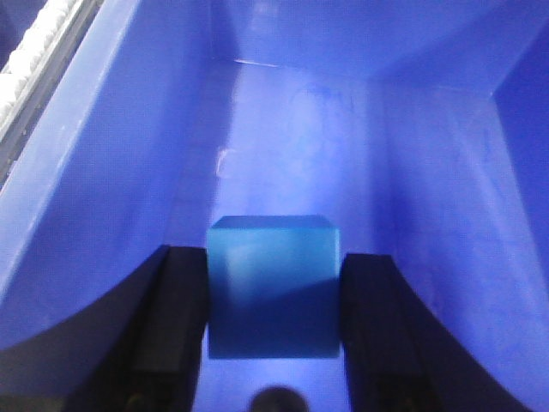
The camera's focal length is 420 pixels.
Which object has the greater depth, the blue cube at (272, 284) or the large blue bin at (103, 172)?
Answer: Between the blue cube at (272, 284) and the large blue bin at (103, 172), the object deeper in the scene is the large blue bin.
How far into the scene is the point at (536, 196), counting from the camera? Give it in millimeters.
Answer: The range from the camera to the point at (536, 196) is 363 mm.
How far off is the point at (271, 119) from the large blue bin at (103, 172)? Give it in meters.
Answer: The Euclidean distance from the large blue bin at (103, 172) to the point at (271, 119) measures 0.226 m.
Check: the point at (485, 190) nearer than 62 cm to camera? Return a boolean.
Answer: True
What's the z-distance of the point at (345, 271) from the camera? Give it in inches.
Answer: From the lens, the point at (345, 271) is about 4.1 in away.
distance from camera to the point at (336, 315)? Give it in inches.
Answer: In this image, the depth of the point at (336, 315) is roughly 4.3 in.
